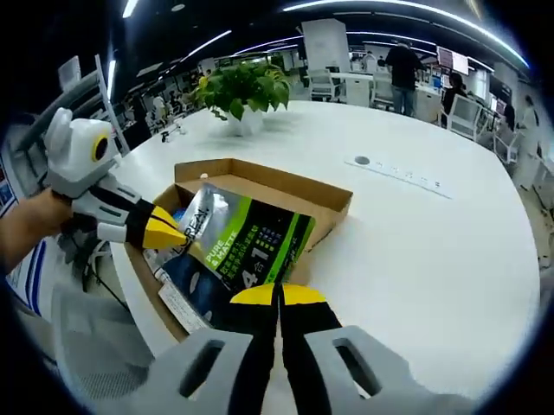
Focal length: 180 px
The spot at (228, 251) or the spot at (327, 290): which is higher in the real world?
The spot at (228, 251).
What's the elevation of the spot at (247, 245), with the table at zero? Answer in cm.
12.2 centimetres.
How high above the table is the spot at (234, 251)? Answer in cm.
11.9 centimetres.
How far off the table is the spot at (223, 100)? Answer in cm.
16.9 centimetres.
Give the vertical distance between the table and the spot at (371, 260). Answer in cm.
0.0 centimetres.
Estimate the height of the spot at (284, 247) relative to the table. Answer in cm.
12.8 centimetres.
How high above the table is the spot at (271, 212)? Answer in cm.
13.4 centimetres.
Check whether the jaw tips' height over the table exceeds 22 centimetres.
No.
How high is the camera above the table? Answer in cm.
24.5 centimetres.
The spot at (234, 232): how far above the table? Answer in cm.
12.3 centimetres.
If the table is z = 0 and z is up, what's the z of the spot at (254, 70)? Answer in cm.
24.9 centimetres.
